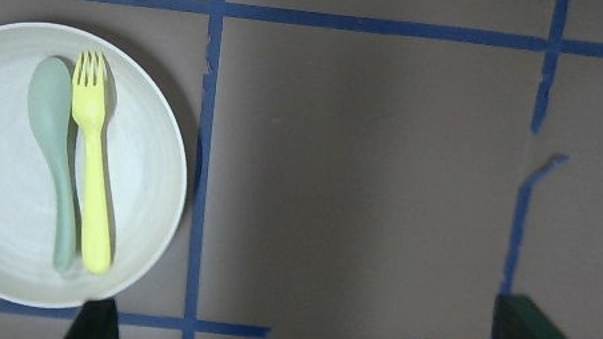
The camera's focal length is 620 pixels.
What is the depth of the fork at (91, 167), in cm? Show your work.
Physical size ≈ 16.0 cm
Opposite edges: (88, 52), (94, 272)
Apparent size = sqrt((94 - 88)^2 + (272 - 52)^2) = 220 px
Distance = focal length * physical size / apparent size = 620 * 16.0 / 220 = 45.1 cm
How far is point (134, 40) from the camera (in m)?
0.442
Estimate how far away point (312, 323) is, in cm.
48.9
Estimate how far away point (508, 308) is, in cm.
13.5
